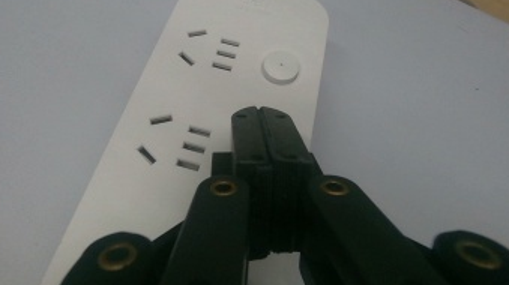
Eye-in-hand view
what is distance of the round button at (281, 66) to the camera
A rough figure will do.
13 cm
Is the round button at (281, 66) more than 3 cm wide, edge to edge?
no
